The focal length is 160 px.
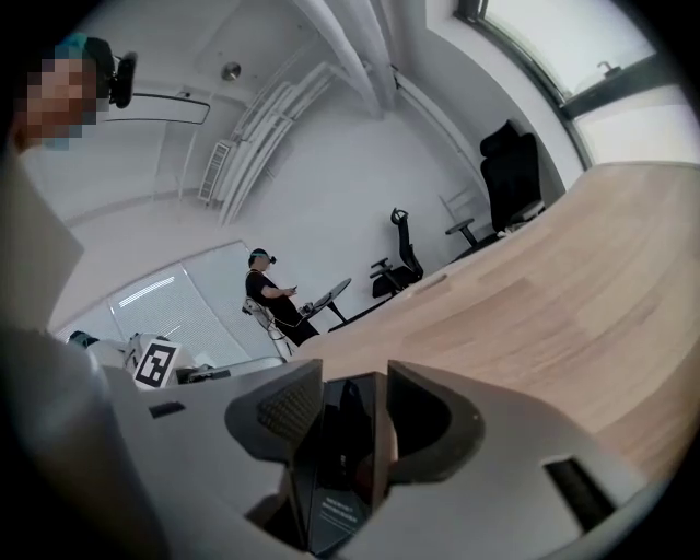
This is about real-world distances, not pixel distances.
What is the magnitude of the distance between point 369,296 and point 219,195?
2655 millimetres

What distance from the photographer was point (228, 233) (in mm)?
2324

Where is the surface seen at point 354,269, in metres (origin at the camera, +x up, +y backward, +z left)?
(0.161, -2.290, -0.026)

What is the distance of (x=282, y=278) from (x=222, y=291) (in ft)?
3.343

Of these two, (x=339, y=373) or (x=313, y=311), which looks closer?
(x=339, y=373)

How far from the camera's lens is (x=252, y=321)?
210.9 cm

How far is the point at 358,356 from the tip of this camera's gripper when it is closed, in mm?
304

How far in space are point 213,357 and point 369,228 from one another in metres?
2.500

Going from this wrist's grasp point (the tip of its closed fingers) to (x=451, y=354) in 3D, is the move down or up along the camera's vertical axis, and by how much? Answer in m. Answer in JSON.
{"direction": "down", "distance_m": 0.051}

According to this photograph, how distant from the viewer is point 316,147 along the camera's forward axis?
1.827m

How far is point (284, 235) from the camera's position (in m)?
2.456

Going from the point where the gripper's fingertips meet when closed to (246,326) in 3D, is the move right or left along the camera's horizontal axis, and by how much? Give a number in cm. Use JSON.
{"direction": "left", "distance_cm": 146.1}

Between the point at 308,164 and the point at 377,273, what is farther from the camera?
the point at 308,164

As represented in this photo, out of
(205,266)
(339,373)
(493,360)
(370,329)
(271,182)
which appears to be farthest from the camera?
(271,182)

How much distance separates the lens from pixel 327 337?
65.9 centimetres

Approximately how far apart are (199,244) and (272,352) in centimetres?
194.1

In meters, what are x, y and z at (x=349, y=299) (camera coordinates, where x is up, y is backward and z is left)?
(-0.272, -2.481, 0.054)

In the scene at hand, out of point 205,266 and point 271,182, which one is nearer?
point 205,266

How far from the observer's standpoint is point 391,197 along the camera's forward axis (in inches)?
71.46

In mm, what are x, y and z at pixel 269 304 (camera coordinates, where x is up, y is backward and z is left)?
(-227, -1496, 806)

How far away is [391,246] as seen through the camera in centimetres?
203.0

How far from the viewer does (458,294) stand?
0.302 meters

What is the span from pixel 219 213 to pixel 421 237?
3.233 m

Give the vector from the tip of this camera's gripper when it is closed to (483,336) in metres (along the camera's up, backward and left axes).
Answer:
(-0.022, -0.079, -0.185)

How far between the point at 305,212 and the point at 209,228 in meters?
1.623

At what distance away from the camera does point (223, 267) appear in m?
2.088

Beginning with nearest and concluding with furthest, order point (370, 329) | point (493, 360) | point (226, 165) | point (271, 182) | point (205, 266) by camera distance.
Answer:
point (493, 360), point (370, 329), point (226, 165), point (205, 266), point (271, 182)
